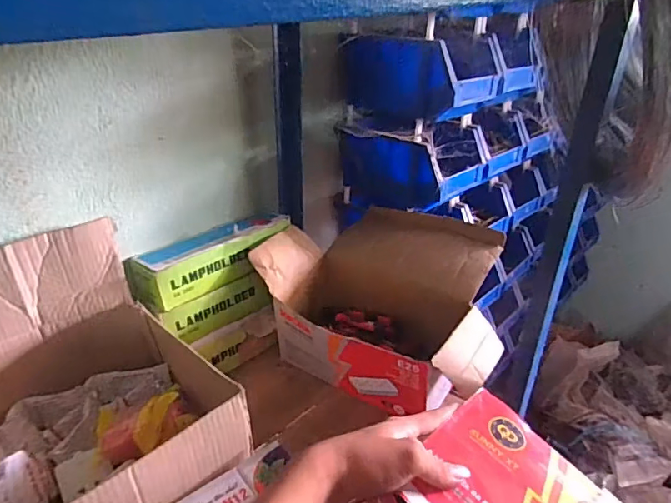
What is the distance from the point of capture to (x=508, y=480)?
424 mm

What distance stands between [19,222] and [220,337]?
0.31 meters

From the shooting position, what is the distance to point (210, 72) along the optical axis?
2.288 feet

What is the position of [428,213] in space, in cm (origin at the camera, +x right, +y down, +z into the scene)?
(15.6, -6.3, 80.3)

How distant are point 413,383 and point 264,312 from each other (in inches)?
10.43

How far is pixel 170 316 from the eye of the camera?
0.68 metres

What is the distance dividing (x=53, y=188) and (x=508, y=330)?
3.133ft

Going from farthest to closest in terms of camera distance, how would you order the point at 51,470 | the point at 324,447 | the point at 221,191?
the point at 221,191
the point at 51,470
the point at 324,447

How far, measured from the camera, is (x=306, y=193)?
1.01m

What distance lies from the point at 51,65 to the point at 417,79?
1.642 feet

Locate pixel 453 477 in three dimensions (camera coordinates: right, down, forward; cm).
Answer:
(9.9, 19.1, 40.4)

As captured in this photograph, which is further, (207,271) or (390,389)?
(207,271)

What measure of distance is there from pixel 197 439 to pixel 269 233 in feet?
1.20

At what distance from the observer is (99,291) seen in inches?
25.27

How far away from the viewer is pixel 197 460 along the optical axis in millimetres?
478

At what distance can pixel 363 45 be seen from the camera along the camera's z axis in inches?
31.44

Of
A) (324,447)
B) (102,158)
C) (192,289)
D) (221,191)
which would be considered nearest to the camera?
(324,447)

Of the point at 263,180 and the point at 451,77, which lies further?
the point at 263,180

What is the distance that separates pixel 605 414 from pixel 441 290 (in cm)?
94.4

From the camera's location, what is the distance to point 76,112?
590mm

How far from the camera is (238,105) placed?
0.75 metres

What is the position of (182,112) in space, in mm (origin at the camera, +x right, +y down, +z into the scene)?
(-220, -201, 692)
